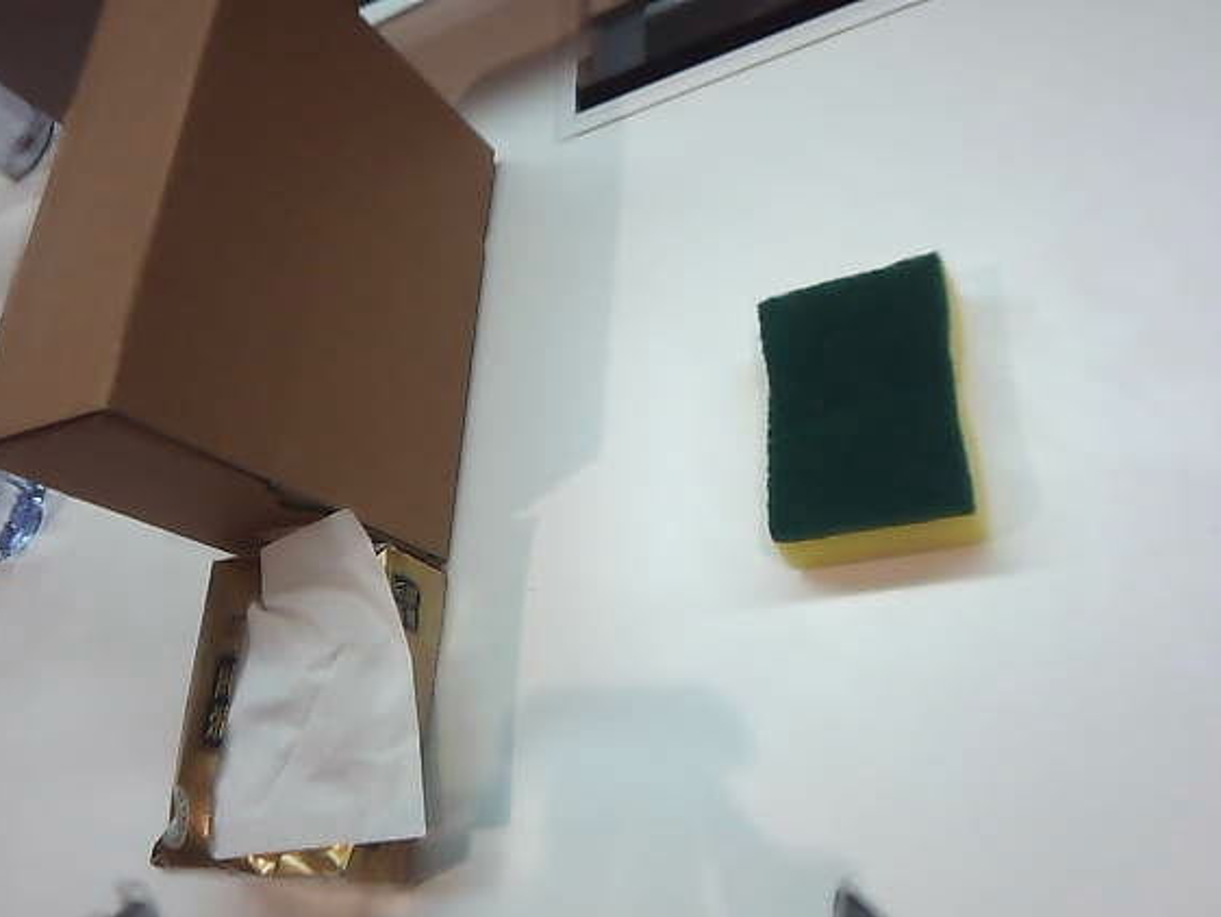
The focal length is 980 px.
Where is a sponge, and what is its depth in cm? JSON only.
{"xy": [865, 400], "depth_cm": 35.3}
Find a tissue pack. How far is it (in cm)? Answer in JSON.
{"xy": [311, 715], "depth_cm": 39.1}
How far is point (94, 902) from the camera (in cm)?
50.0
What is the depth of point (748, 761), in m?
0.357
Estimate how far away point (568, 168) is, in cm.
51.6
